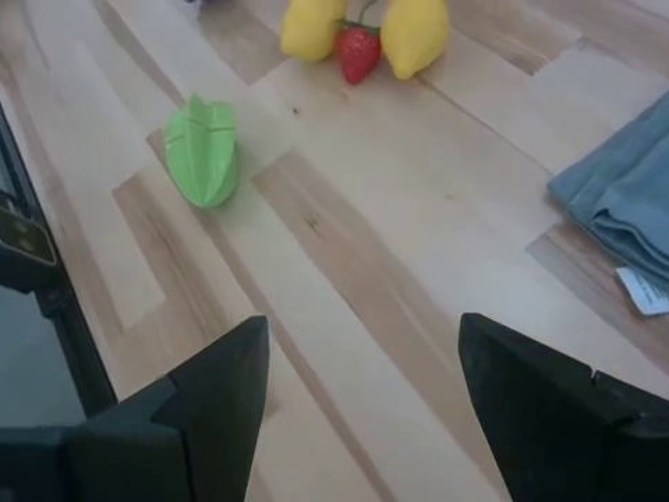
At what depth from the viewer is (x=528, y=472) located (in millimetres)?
78

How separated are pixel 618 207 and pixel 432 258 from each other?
0.300ft

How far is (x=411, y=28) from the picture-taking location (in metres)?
0.278

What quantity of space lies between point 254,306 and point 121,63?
28.3cm

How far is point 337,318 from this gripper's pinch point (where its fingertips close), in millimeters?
142

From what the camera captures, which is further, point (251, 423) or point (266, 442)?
point (266, 442)

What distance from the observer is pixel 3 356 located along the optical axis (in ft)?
0.985

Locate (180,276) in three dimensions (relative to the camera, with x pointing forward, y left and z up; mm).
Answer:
(288, 99, -16)

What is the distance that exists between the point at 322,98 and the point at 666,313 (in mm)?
238

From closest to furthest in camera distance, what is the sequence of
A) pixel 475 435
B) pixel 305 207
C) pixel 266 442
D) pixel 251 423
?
pixel 251 423
pixel 475 435
pixel 266 442
pixel 305 207

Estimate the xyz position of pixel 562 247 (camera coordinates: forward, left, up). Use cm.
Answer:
(23.5, -11.7, 0.2)

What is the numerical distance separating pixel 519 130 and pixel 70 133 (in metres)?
0.355

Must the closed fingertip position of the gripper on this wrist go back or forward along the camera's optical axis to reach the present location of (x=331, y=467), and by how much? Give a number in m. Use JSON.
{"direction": "forward", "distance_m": 0.109}

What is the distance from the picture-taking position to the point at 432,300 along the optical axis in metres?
0.241

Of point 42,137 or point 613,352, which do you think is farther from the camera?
point 42,137

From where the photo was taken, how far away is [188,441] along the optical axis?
0.058 m

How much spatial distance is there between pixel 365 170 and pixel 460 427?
15.7 centimetres

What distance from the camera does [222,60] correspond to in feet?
1.209

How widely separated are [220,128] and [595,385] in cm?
26.9

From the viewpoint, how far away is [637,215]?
0.219 metres

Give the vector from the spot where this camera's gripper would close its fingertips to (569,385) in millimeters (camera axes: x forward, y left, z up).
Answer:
(-40, -28, -1)

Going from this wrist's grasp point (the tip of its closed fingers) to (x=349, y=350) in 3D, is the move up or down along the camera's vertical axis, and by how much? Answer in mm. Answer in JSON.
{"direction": "down", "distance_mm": 34}

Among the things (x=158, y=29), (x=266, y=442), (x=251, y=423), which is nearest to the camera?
(x=251, y=423)

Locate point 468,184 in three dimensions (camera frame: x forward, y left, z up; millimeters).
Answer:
(264, -77, 38)

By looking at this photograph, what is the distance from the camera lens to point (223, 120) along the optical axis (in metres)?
0.296

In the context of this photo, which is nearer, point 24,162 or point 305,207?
point 305,207

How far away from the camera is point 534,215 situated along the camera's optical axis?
0.246 metres
